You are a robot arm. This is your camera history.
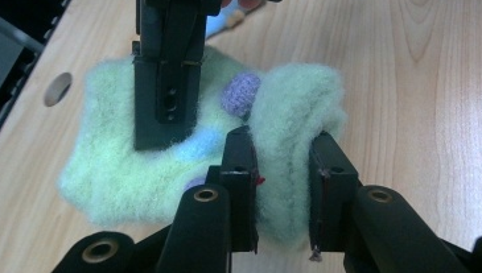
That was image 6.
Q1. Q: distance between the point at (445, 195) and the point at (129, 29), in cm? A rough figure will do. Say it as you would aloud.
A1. thirty-five centimetres

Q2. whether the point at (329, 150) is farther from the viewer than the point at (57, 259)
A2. no

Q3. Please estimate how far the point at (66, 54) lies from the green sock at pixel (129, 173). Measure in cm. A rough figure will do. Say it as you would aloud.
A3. thirty-eight centimetres

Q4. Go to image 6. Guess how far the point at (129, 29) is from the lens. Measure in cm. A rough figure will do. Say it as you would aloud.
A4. thirty-five centimetres

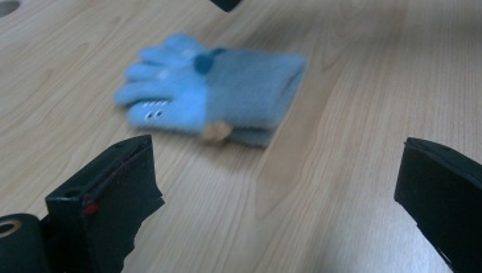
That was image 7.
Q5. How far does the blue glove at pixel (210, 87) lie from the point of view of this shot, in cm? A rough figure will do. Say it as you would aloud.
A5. nineteen centimetres

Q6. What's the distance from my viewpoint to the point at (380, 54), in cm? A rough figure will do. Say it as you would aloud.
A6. twenty-two centimetres

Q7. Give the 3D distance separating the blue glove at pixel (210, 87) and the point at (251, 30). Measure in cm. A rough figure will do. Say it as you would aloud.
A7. ten centimetres

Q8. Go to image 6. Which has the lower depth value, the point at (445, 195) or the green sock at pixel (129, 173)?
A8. the green sock at pixel (129, 173)

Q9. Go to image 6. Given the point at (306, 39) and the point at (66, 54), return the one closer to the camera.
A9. the point at (306, 39)

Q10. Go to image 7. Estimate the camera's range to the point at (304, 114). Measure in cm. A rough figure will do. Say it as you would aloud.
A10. nineteen centimetres

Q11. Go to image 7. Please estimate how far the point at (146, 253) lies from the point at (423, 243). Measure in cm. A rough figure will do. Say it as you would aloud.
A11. fourteen centimetres

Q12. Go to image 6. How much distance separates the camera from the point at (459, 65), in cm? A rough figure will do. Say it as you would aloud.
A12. seventeen centimetres

